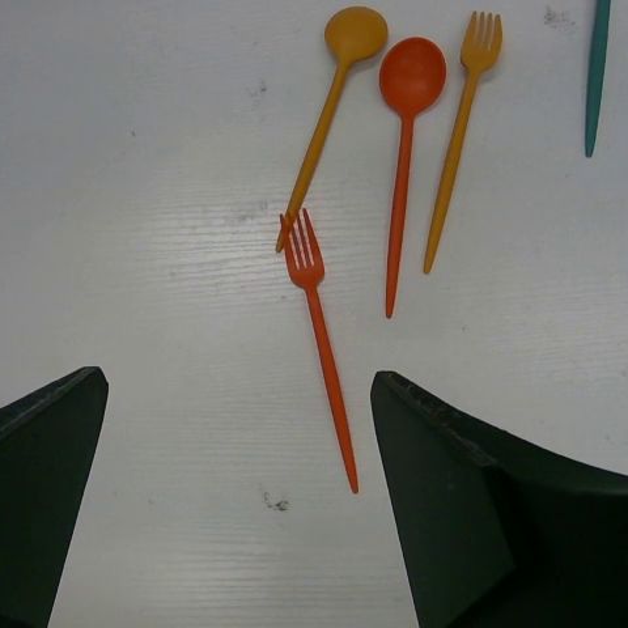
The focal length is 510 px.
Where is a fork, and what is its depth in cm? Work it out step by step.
Location: (304, 258)
Endpoints: (294, 221), (355, 465)
Span in the image = √((355 - 294)² + (465 - 221)²) = 252 px
Actual span ≈ 15.7 cm
Depth = focal length × actual span / span in the image = 510 × 15.7 / 252 = 31.8 cm
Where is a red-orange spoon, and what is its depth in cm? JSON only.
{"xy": [414, 71], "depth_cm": 31.8}
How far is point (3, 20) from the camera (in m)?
0.38
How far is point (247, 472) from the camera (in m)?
0.32
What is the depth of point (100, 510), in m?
0.33
